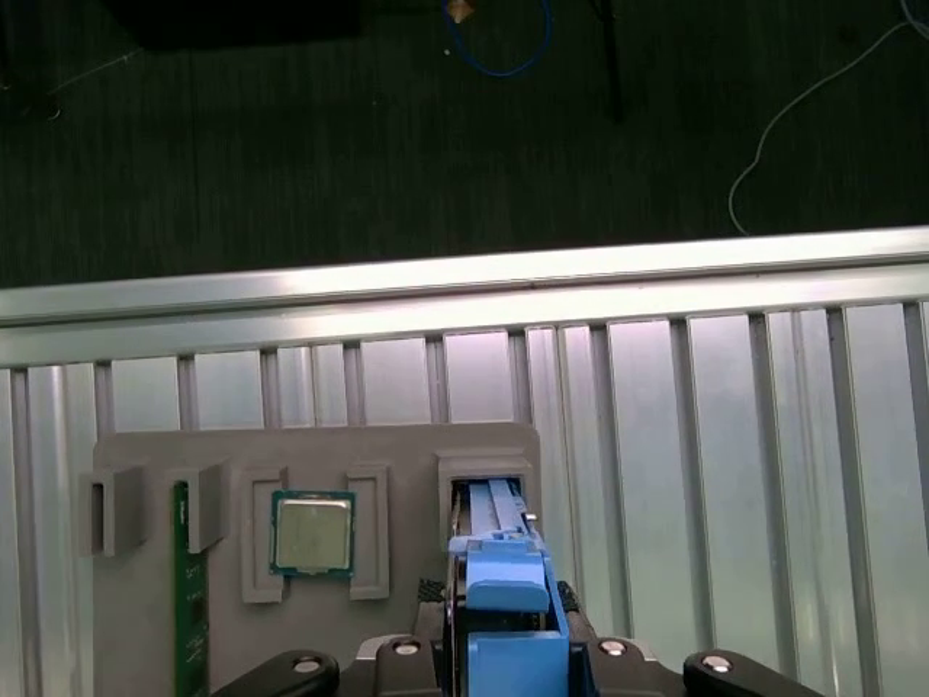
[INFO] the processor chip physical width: 3.5 cm
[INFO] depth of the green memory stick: 24.2 cm
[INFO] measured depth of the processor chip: 25.2 cm
